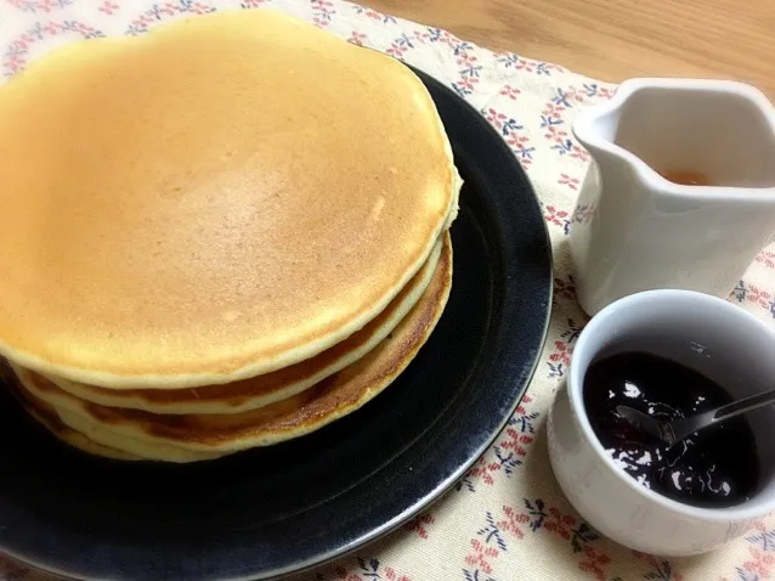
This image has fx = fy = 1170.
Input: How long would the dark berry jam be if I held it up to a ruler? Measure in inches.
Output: 2.4 inches.
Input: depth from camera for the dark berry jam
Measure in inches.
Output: 13.9 inches.
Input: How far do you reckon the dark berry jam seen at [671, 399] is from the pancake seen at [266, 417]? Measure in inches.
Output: 4.8 inches.
